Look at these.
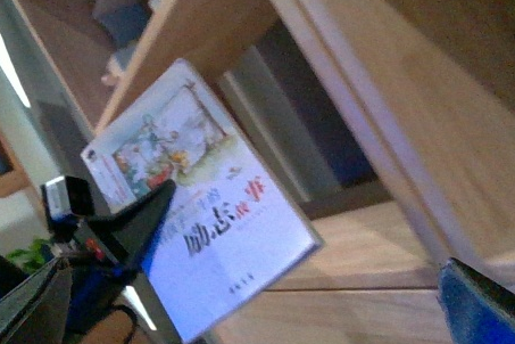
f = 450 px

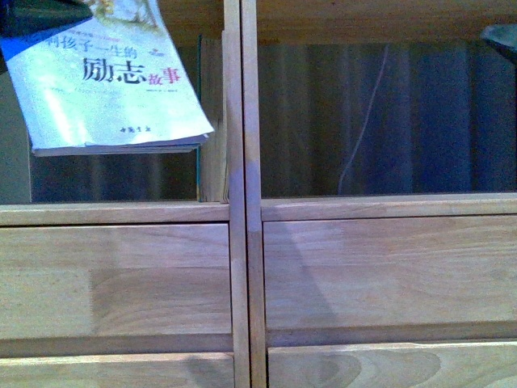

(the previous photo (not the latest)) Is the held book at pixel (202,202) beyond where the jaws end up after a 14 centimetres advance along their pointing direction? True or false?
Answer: true
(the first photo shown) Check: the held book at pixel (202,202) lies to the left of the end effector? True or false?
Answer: true
